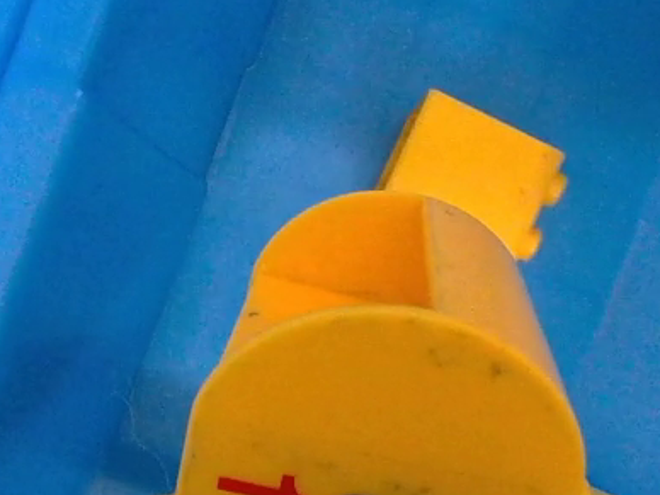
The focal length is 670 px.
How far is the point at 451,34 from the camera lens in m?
0.200

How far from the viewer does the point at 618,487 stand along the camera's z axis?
172 mm

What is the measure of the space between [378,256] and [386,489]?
0.026 m

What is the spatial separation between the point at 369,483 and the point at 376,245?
2.8 centimetres

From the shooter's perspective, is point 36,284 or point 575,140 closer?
point 36,284

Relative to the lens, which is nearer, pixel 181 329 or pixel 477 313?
pixel 477 313

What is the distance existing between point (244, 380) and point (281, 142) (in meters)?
0.141

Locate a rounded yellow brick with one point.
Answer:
(386, 373)

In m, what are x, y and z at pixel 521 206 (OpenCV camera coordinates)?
(0.048, -0.010, 0.168)

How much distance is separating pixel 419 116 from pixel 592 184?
6.8 cm

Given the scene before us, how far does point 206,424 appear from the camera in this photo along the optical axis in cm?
6.4

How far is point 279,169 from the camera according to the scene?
0.643 feet

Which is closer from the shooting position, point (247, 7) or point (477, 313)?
point (477, 313)

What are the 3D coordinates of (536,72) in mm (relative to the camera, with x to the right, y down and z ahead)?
(62, -53, 201)

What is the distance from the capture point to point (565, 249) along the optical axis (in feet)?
0.660

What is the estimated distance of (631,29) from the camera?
0.202 metres

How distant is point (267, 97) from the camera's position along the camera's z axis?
0.195 metres

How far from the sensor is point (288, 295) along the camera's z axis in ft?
0.238
